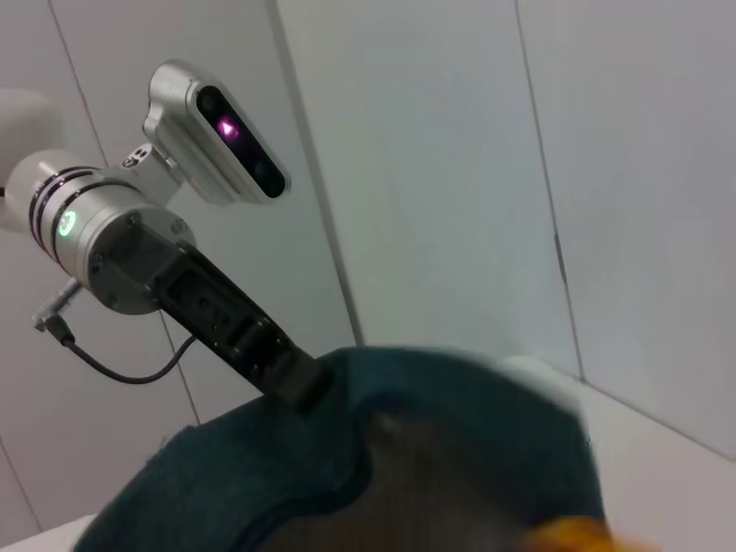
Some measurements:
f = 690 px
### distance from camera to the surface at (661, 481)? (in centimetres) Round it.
51

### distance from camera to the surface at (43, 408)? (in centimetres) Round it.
124

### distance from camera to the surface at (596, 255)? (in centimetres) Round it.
53

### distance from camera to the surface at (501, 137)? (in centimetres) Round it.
59

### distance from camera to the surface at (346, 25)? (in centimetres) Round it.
81

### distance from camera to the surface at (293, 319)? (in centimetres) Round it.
126

